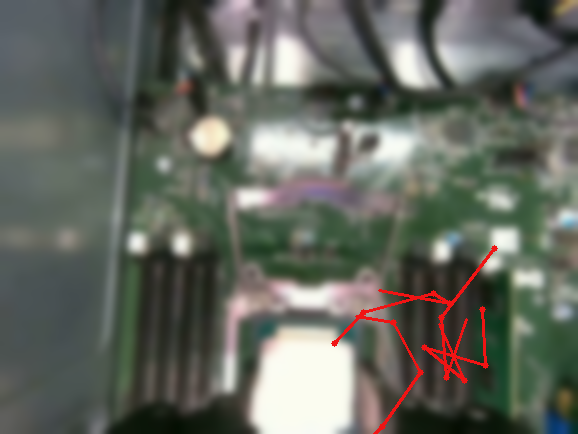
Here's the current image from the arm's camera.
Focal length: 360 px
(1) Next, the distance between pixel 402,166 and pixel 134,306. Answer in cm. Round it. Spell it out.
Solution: Fifteen centimetres.
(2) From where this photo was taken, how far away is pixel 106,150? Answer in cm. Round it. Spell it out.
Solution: Sixteen centimetres.
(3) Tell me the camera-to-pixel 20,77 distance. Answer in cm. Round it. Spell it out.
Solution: Eleven centimetres.
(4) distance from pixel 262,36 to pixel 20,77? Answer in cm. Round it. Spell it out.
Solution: Thirteen centimetres.
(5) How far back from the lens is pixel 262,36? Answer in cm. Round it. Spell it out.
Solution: Twenty centimetres.
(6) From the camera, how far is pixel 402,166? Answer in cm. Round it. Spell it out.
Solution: Eighteen centimetres.
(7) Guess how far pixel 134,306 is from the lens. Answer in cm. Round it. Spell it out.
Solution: Seventeen centimetres.
